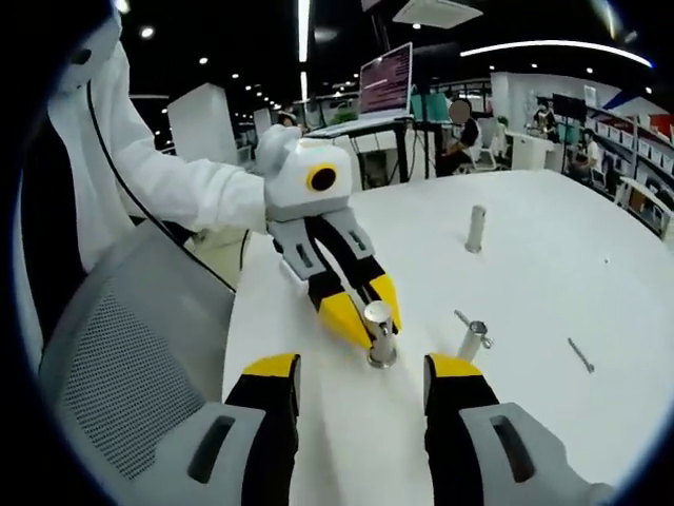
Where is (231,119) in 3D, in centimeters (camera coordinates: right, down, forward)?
(-285.3, -320.3, 388.8)

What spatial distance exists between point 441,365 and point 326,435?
11.1cm

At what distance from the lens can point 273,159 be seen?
16.2cm

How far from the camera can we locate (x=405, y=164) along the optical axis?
0.792 meters

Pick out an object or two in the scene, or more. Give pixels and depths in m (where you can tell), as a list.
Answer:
- office chair [125,369]
- held pin [378,330]: 0.149 m

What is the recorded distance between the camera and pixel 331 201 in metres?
0.197

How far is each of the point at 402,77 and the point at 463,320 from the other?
65.3 centimetres

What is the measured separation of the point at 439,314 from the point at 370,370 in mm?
91

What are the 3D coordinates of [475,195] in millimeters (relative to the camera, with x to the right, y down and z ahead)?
(286, -143, 450)

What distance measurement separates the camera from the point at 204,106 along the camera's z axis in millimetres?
2736

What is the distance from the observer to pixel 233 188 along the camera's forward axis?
0.220 meters

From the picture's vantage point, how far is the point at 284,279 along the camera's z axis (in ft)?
0.970

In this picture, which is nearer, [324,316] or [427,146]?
[324,316]

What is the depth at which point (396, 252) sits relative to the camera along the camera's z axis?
0.312 m

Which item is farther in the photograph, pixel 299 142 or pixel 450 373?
pixel 299 142

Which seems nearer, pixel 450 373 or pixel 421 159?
pixel 450 373

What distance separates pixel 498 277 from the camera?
0.235m

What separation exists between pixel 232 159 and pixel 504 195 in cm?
464.2
